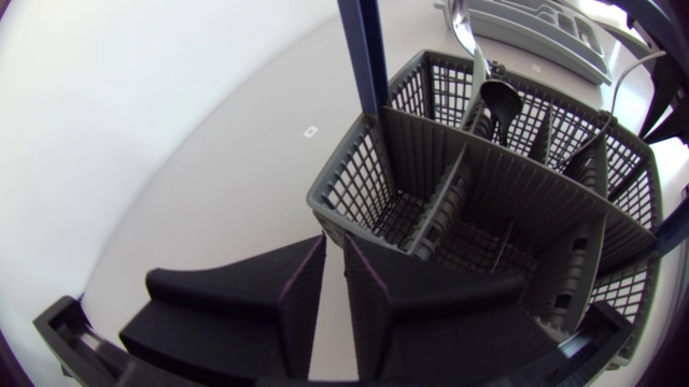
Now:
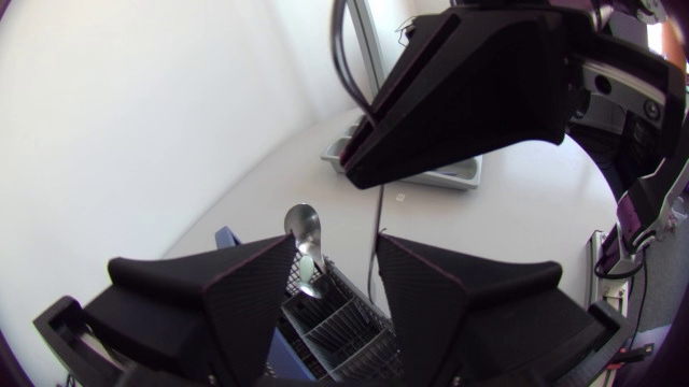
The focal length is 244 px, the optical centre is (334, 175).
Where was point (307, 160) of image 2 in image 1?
[402, 15]
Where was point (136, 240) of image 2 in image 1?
[161, 105]
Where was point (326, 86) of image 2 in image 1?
out of view
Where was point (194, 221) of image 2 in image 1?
[244, 80]
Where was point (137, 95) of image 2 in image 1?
out of view
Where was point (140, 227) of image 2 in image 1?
[169, 87]
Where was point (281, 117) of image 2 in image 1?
out of view
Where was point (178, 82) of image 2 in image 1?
out of view
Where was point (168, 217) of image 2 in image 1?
[210, 73]
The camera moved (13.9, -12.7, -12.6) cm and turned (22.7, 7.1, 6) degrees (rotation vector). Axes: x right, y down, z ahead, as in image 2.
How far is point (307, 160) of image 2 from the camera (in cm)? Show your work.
Same point in image 1: (402, 15)
Lens distortion: too large to triangulate
Depth: about 69.8 cm
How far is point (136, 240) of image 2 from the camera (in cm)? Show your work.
Same point in image 1: (161, 105)
Lens distortion: too large to triangulate
Depth: about 48.3 cm
